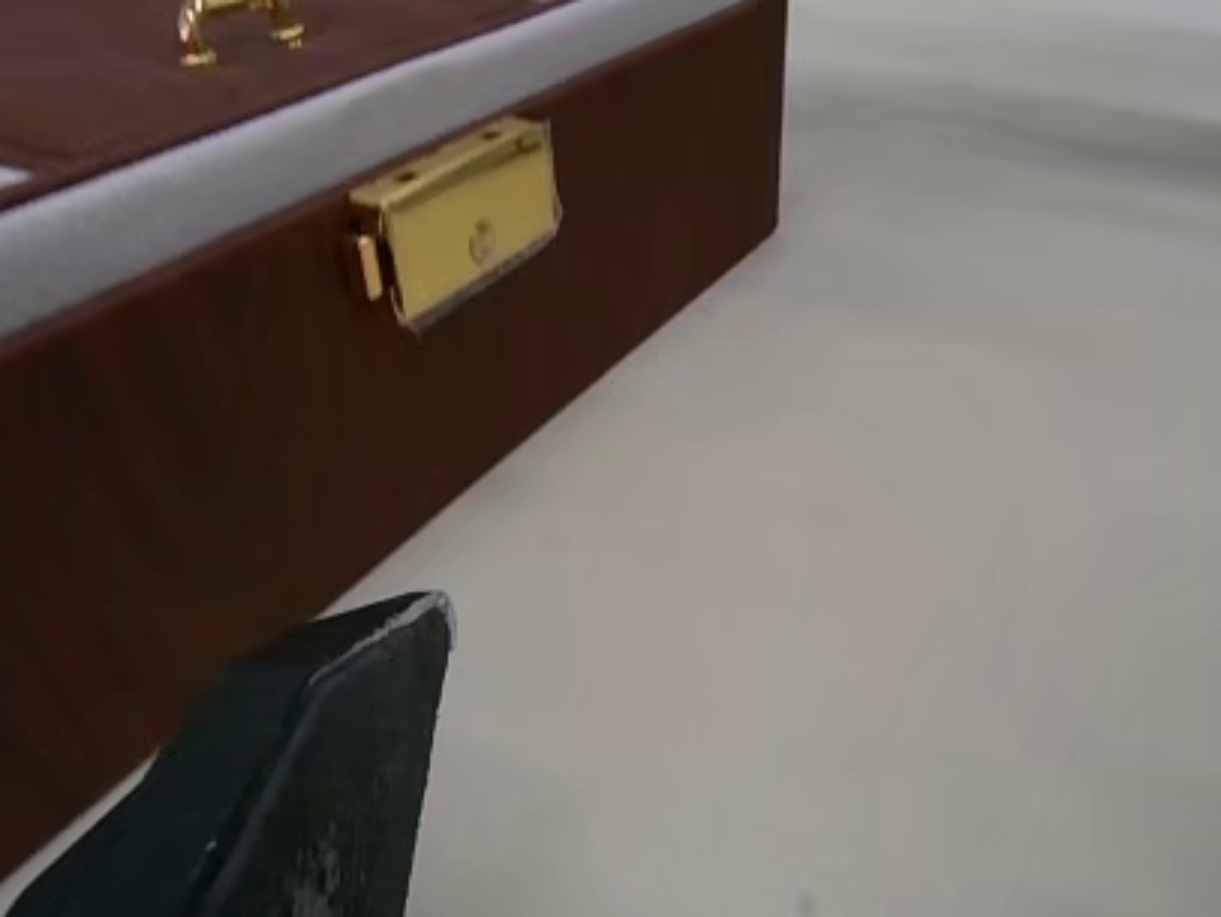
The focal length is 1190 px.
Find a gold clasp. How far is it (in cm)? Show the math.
Location: (458, 223)
Edge pixels: (431, 155), (492, 279)
Size in pixels = √((492 - 431)² + (279 - 155)²) = 138 px
Real size ≈ 1.8 cm
Depth = focal length · real size / size in pixels = 1190 · 1.8 / 138 = 15.5 cm
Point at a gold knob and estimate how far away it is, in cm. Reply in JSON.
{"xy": [236, 1], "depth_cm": 15.2}
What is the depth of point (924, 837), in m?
0.13
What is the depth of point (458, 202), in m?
0.15
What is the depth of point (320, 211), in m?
0.13
